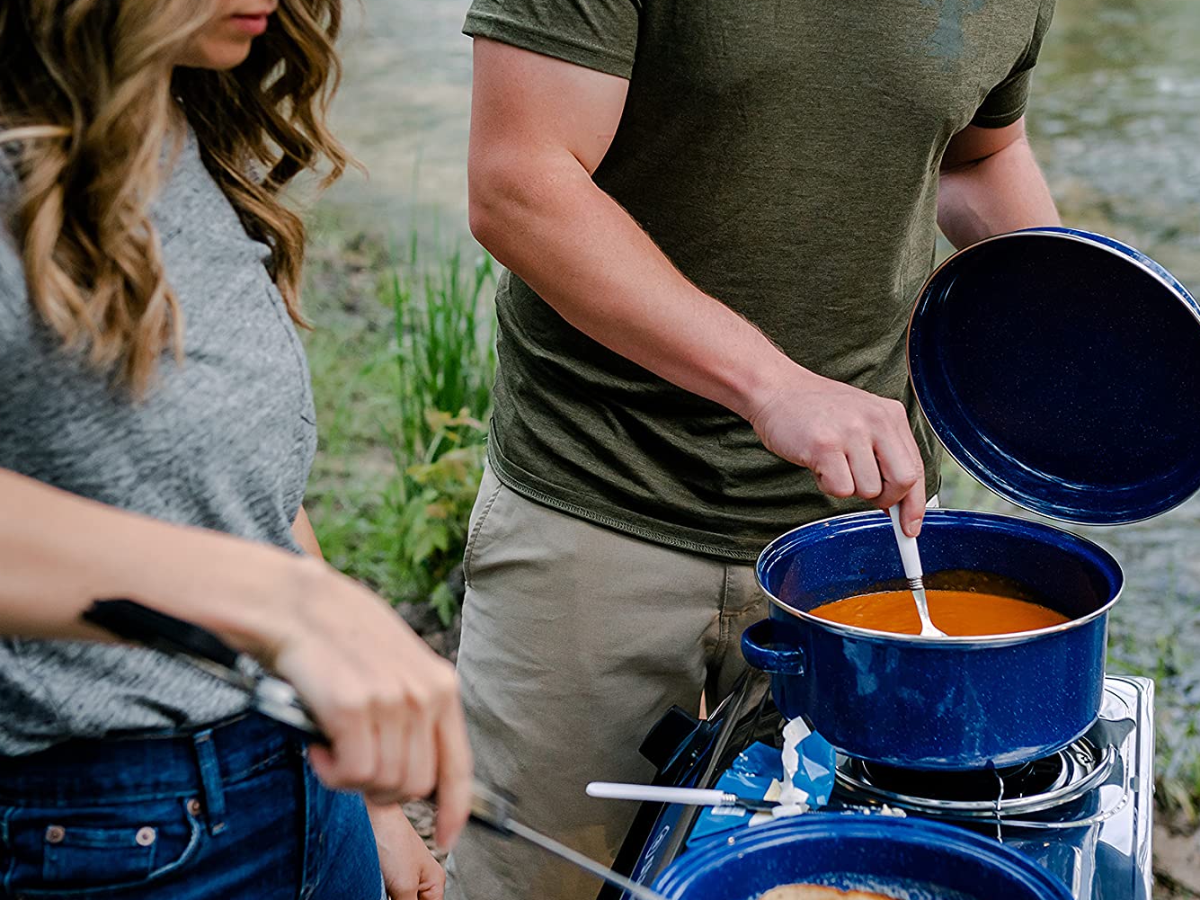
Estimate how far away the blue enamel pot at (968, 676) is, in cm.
145.0
